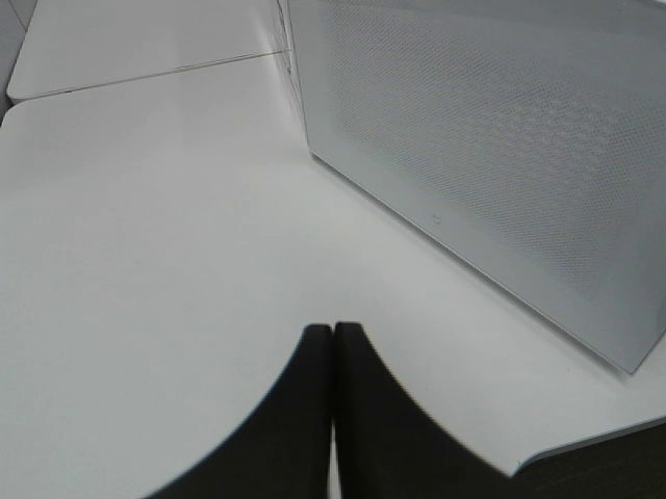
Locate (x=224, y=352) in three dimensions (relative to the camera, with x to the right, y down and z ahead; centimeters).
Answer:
(-8.4, 10.0, 40.6)

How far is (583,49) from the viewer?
0.829 ft

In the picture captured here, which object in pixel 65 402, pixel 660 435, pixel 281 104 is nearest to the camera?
pixel 660 435

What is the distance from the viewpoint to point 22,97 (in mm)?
690

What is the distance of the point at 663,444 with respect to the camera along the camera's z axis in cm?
33.9

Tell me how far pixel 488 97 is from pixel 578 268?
124 mm

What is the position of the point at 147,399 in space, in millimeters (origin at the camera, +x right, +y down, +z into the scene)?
(-137, 129, 385)

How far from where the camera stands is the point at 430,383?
375 mm

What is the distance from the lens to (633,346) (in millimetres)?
334

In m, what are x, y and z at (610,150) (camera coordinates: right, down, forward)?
(0.145, -0.040, 0.269)

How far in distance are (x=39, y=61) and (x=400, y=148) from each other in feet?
1.999

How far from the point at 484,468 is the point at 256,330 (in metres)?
0.364

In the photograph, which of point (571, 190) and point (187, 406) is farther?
point (187, 406)

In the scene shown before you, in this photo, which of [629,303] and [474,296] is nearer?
[629,303]

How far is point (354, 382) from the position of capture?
8.9cm

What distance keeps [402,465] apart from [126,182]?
1.795ft

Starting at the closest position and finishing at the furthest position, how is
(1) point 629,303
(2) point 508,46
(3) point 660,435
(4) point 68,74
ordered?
1. (2) point 508,46
2. (1) point 629,303
3. (3) point 660,435
4. (4) point 68,74

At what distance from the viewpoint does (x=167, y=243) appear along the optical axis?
1.608 feet

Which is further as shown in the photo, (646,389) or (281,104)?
(281,104)

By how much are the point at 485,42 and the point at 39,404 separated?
40.1 centimetres

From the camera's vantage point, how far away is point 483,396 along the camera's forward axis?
365 mm

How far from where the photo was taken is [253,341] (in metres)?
0.410

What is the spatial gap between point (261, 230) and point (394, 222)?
0.417ft
